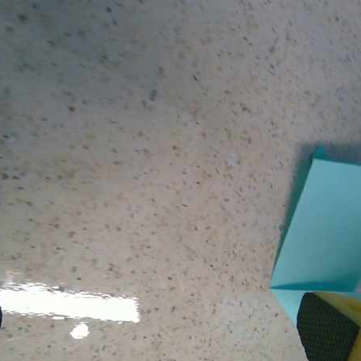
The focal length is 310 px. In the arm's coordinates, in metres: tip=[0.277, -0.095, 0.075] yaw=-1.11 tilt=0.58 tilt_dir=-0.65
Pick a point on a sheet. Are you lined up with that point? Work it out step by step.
Sheet: pixel (339, 227)
Where the gripper would land: (80, 235)
Offset right in the image ≈ 0.200 m
Offset up in the image ≈ -0.029 m, ignoring height (the point only appears above the landing spot because of the viewpoint)
Image right, in the arm's axes = (cos(yaw), sin(yaw)) = (cos(-1.11), sin(-1.11)) = (0.445, -0.896)
Image up, in the arm's axes = (-sin(yaw), cos(yaw)) = (0.896, 0.445)
Move = offset right × image right + offset up × image up = 0.200 × (0.445, -0.896) + (-0.029) × (0.896, 0.445) = (0.063, -0.192) m
Target = tip + move = (0.277, -0.095) + (0.063, -0.192) = (0.340, -0.287) m
Length of the move = √(0.063² + (-0.192)²) = 0.202 m
Lined up (within 0.02 m)? 0.202 ≥ 0.02, so no
